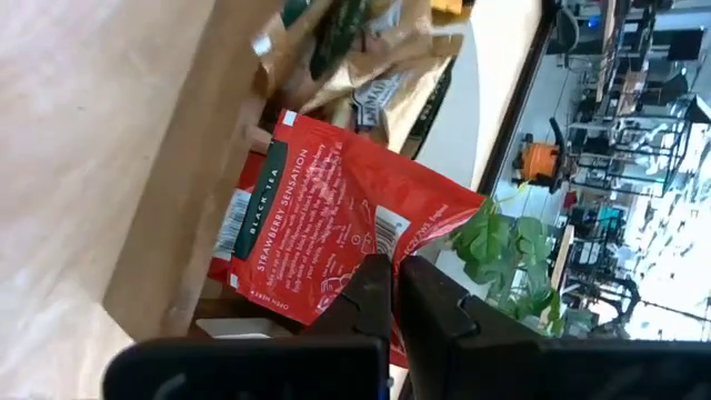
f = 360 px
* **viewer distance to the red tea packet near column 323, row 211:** 11.9 cm.
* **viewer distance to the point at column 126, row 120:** 13.4 cm.
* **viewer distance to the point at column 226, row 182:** 12.0 cm.
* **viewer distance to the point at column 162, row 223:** 13.0 cm.
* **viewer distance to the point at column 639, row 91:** 408.3 cm.
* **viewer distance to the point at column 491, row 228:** 34.7 cm.
